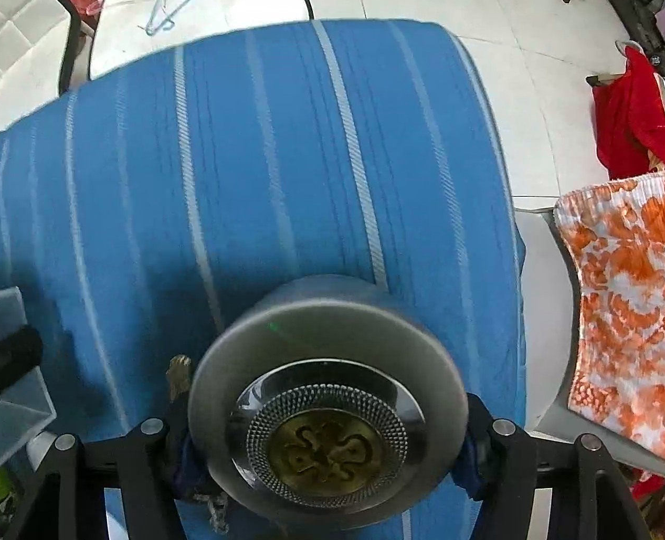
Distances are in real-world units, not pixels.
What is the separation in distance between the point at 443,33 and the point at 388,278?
129 millimetres

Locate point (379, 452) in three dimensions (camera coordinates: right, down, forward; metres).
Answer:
(0.012, 0.044, 0.069)

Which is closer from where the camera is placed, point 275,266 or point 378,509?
point 378,509

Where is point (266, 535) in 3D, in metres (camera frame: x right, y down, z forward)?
(-0.036, 0.146, 0.131)

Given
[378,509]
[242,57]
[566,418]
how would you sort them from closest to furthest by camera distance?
[378,509]
[242,57]
[566,418]

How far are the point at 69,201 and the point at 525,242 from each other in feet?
1.740

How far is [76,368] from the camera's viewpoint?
0.406ft

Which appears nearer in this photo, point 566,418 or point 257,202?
point 257,202

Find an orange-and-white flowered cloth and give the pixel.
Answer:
(660, 320)

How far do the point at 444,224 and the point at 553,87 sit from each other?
1.268m

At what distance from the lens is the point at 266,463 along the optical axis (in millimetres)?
71

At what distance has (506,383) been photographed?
131 mm

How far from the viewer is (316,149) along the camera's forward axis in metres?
0.123

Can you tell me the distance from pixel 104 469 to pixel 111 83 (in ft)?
0.553

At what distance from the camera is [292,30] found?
0.119 meters

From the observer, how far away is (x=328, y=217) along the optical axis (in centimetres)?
12.5

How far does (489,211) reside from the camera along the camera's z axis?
127 millimetres

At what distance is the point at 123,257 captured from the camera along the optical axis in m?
0.122
